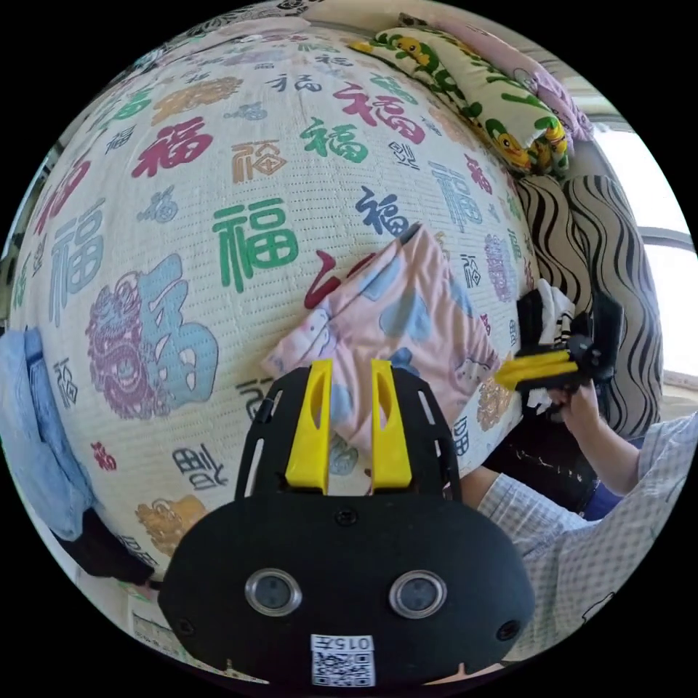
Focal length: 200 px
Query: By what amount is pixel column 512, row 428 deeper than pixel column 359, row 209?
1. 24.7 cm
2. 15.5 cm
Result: 1. 24.7 cm
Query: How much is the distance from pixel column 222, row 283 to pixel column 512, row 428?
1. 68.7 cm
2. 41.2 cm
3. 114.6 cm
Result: 1. 68.7 cm
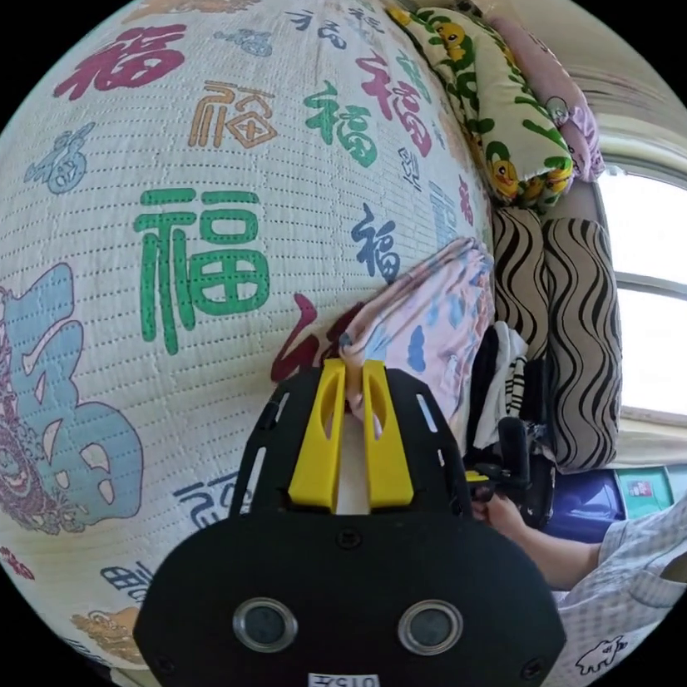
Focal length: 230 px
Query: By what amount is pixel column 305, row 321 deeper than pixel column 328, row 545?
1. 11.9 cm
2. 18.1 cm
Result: 1. 11.9 cm
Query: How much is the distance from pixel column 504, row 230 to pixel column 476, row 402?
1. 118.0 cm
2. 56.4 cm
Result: 2. 56.4 cm
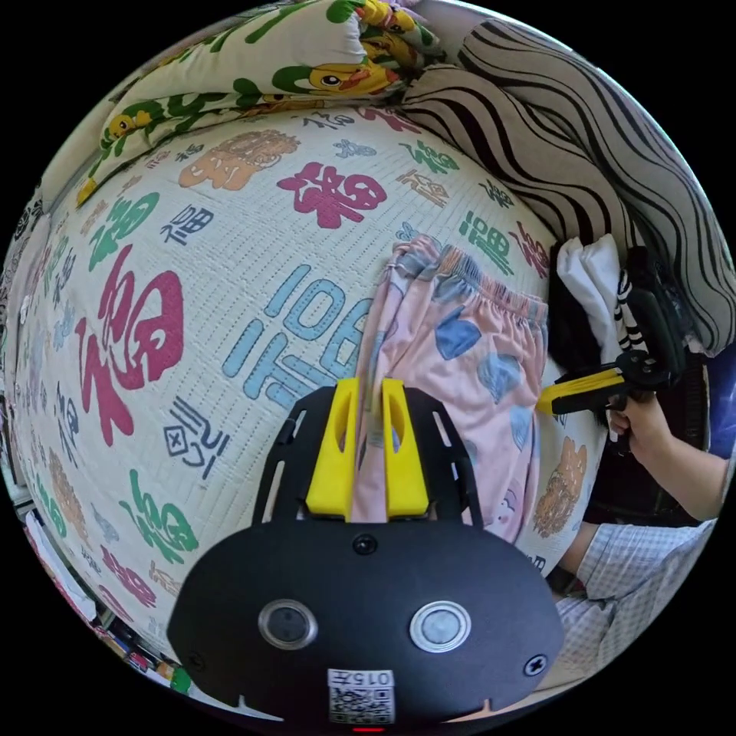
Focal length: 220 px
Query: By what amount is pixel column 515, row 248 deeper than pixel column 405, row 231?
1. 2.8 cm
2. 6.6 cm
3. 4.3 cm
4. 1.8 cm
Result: 2. 6.6 cm
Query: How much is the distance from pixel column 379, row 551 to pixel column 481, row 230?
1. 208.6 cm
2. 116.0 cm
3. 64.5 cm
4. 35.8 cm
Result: 4. 35.8 cm
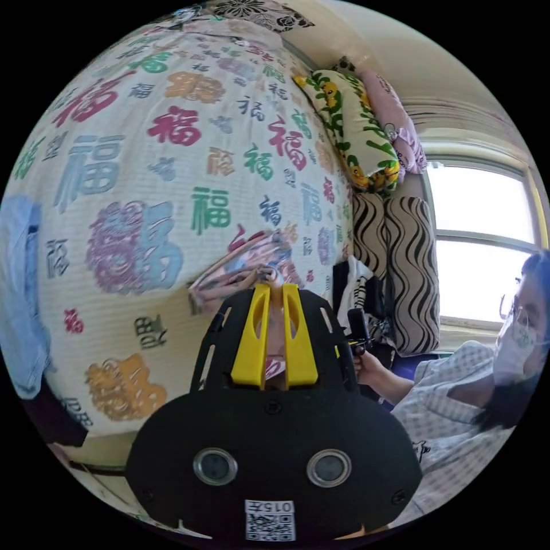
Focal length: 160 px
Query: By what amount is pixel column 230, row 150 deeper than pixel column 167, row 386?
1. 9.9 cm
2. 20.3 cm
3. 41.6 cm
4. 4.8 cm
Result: 4. 4.8 cm
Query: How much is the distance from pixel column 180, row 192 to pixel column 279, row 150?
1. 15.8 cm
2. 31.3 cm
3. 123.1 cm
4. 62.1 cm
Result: 2. 31.3 cm
